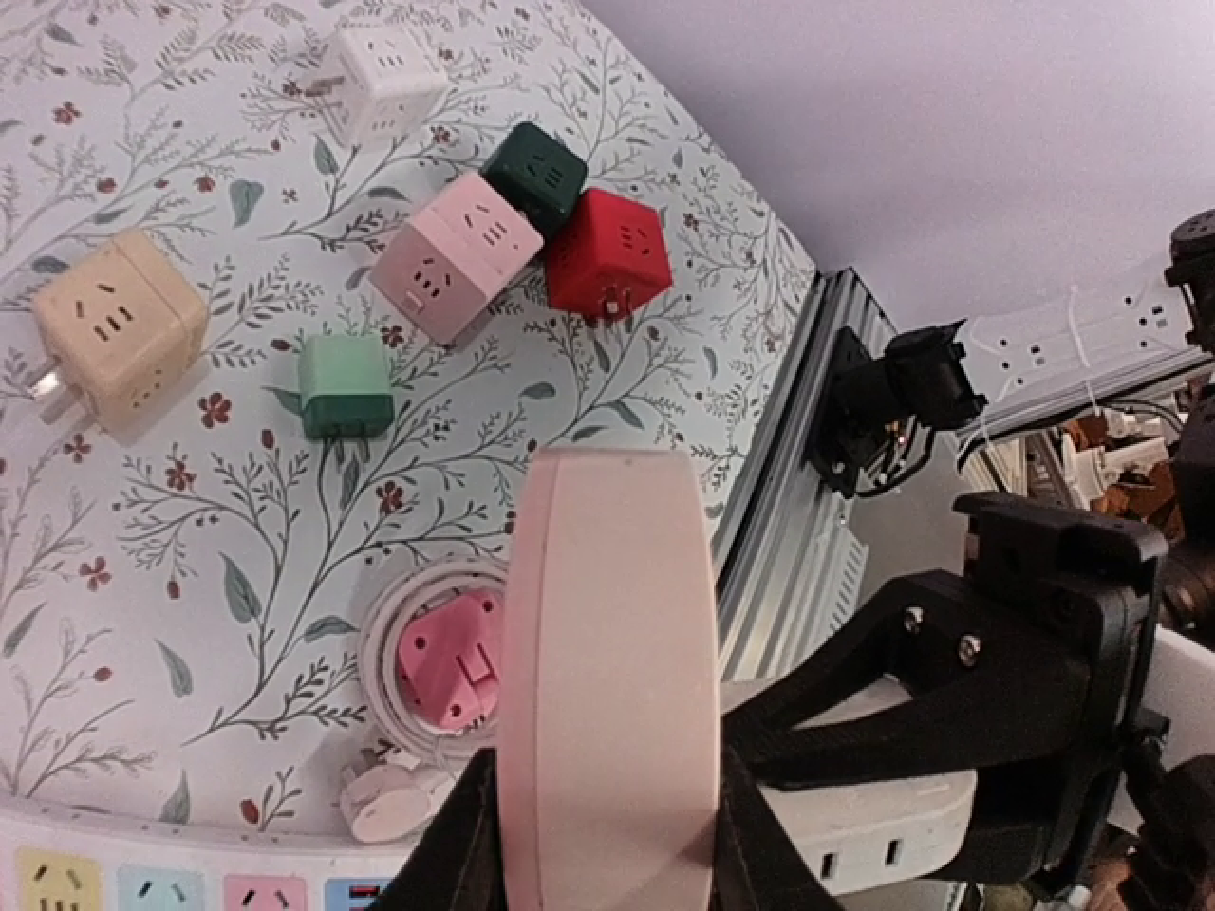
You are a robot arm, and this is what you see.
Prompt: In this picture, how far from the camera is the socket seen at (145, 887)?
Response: Around 0.160 m.

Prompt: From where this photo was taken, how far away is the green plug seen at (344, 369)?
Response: Around 0.283 m.

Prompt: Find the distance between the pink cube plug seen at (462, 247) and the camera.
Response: Around 0.303 m.

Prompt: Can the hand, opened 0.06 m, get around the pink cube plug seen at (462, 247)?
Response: No.

